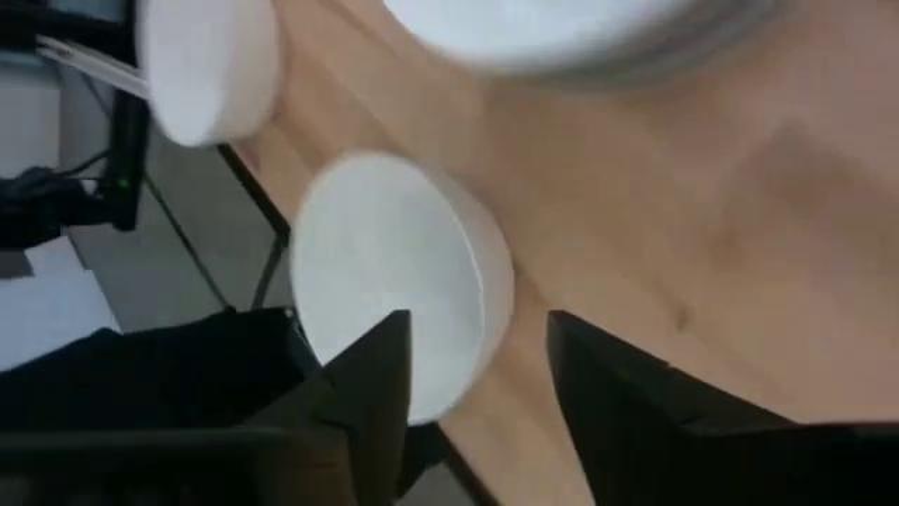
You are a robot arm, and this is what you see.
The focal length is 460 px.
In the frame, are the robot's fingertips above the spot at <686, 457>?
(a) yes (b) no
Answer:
a
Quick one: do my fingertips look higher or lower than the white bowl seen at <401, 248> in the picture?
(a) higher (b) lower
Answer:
b
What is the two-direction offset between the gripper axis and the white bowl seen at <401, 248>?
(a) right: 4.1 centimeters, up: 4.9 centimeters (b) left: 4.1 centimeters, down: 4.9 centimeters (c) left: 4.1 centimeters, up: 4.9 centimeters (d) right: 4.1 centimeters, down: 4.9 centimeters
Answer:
b
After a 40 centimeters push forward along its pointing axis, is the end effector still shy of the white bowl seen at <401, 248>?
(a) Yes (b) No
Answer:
b
